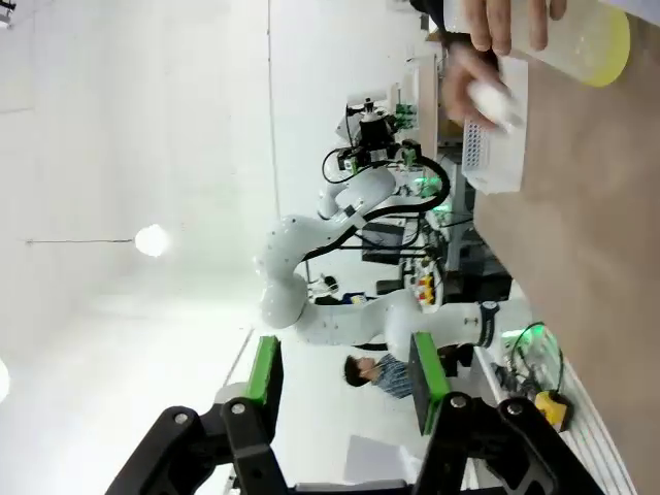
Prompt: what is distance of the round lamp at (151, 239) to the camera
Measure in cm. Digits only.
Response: 416

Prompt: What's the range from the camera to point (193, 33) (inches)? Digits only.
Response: 145

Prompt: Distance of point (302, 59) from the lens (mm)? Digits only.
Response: 3903

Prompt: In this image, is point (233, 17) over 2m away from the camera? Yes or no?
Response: Yes

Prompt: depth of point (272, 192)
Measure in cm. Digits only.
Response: 443

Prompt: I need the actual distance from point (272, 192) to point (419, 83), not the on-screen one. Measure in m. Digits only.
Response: 2.80

